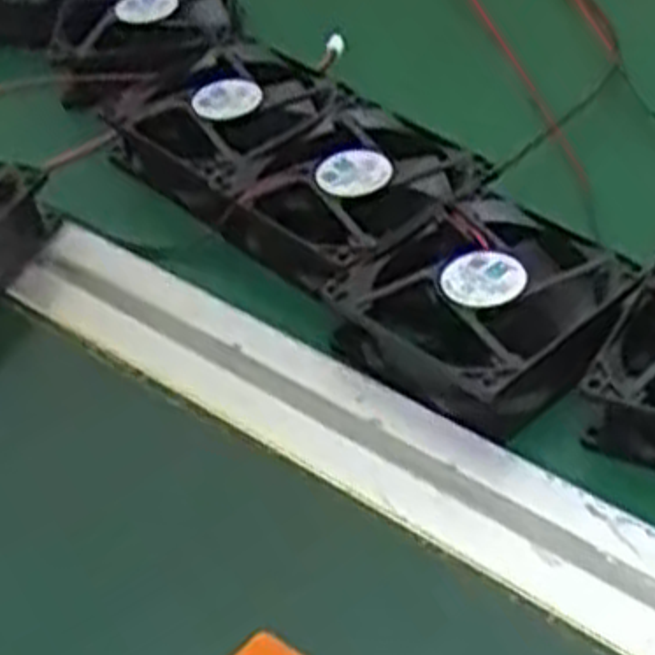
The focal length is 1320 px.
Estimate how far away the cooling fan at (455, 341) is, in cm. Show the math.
Edges: (351, 267), (574, 385)
Actual size ≈ 8.4 cm
Apparent size = √((574 - 351)² + (385 - 267)²) = 252 px
Distance = focal length × actual size / apparent size = 1320 × 8.4 / 252 = 44.0 cm
